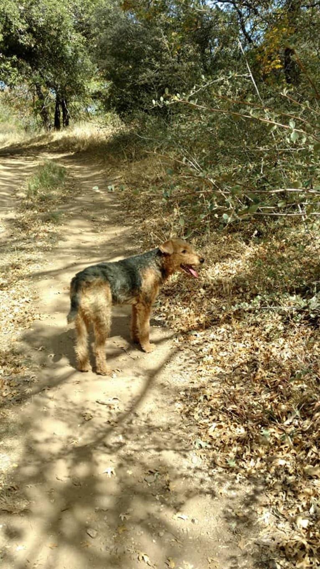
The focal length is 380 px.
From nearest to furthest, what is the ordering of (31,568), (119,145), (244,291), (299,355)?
(31,568), (299,355), (244,291), (119,145)

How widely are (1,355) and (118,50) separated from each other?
13943 mm

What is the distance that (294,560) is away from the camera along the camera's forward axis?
263 cm

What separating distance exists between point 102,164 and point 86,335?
12862mm

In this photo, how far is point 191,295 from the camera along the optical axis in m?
6.03

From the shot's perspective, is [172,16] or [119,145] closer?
[172,16]

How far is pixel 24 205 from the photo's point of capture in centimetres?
1070

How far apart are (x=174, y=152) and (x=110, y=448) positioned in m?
5.95

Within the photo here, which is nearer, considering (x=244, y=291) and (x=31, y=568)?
(x=31, y=568)

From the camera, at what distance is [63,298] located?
630cm

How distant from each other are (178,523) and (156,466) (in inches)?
21.7

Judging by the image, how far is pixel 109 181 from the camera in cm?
1302

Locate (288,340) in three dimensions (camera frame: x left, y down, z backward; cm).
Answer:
(-151, 66, -449)

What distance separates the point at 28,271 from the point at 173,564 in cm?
559

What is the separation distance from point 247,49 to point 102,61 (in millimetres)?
7173

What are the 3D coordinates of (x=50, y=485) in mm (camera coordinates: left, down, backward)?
(925, 1693, -3211)

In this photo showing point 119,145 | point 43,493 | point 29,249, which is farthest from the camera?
point 119,145

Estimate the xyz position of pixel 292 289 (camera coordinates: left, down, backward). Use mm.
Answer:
(-1796, 71, -5172)

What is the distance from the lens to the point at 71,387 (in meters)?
4.31

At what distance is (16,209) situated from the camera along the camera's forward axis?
1061 centimetres

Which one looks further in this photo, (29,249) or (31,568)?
(29,249)

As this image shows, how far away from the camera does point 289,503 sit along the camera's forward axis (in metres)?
3.00

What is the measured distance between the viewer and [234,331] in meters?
5.03
